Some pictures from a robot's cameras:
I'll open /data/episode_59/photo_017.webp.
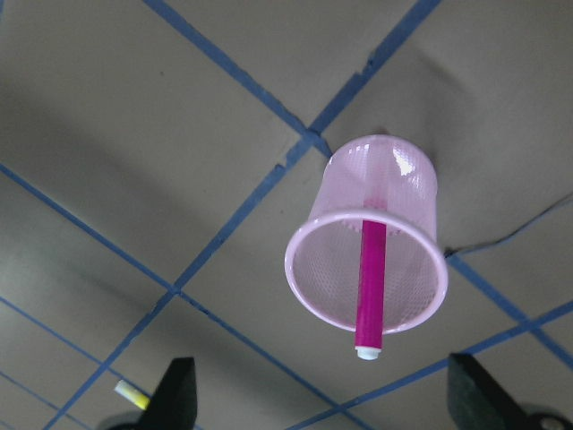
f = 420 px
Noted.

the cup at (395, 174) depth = 245 mm.
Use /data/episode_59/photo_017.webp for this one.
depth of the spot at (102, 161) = 359 mm.
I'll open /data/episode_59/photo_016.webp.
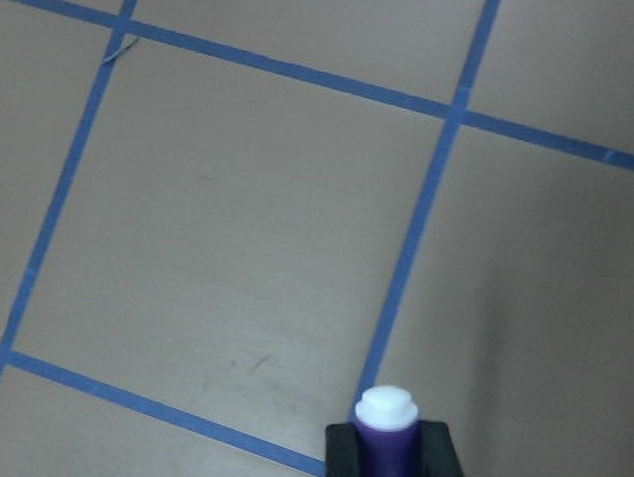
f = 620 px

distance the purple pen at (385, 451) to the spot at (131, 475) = 322 mm.
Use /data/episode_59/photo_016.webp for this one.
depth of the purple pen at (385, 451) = 145 mm.
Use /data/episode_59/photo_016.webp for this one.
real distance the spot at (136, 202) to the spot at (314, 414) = 182 mm.
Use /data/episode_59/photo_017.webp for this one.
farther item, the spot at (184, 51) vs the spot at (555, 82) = The spot at (184, 51).
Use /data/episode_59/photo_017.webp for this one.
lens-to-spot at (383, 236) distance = 243 mm.
